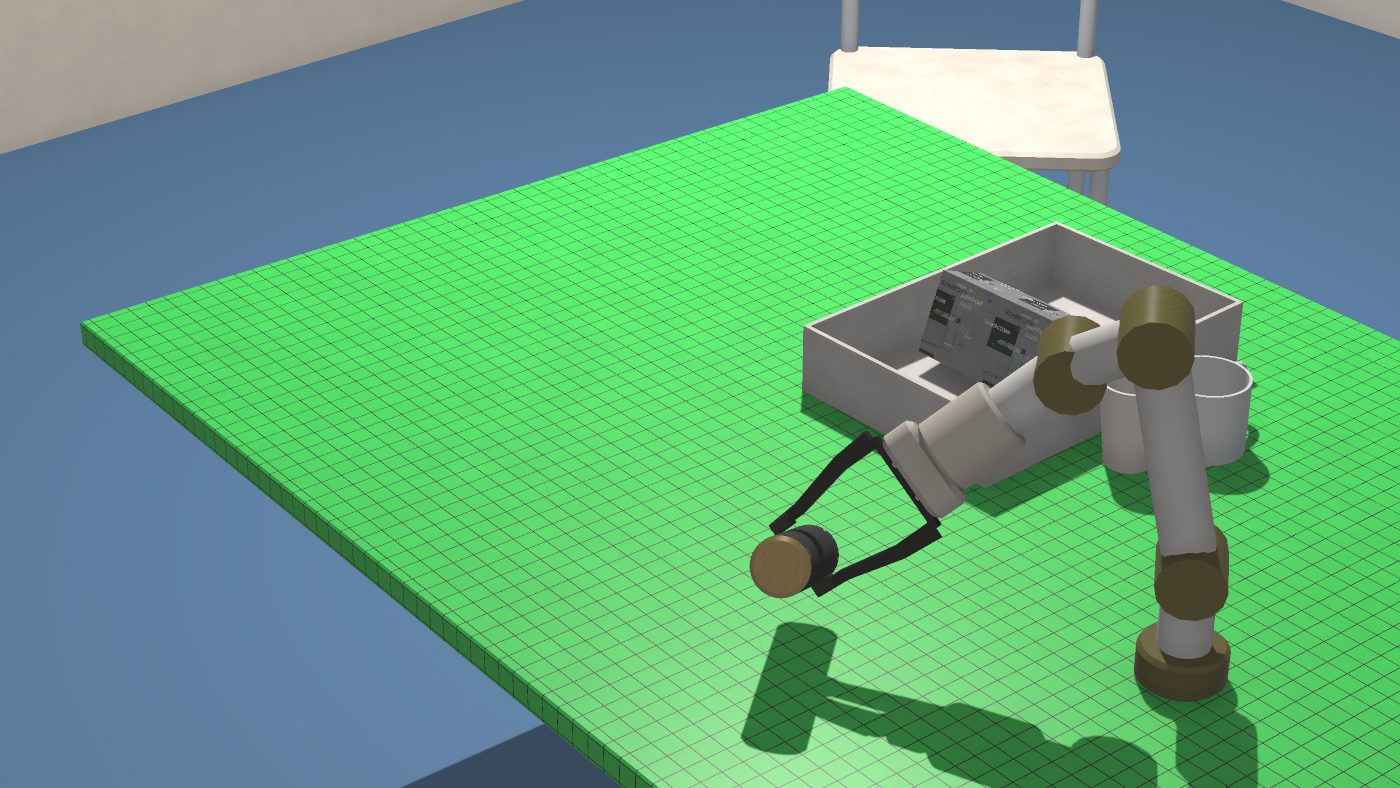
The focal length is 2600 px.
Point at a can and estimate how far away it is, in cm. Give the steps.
Position in the image: (793, 560)
Edge pixels: (780, 533), (807, 587)
Size in pixels = √((807 - 780)² + (587 - 533)²) = 60 px
Real size ≈ 5.1 cm
Depth = focal length × real size / size in pixels = 2600 × 5.1 / 60 = 221.0 cm
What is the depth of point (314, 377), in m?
2.708
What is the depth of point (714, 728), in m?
2.171
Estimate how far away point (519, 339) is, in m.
2.782
